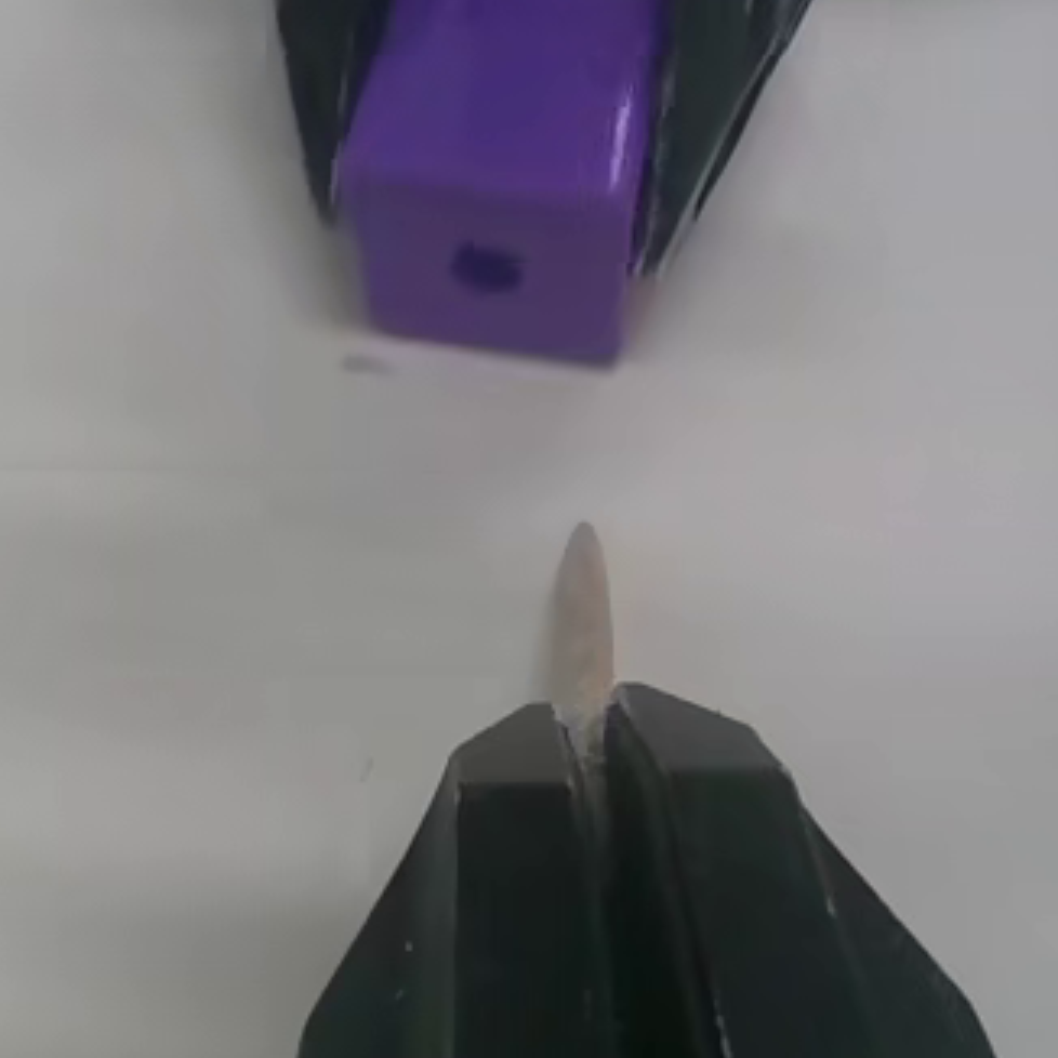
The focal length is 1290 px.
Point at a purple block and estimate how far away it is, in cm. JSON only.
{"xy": [491, 163], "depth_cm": 12.1}
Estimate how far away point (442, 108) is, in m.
0.123
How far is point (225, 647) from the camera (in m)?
0.131
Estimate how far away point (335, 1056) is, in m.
0.065
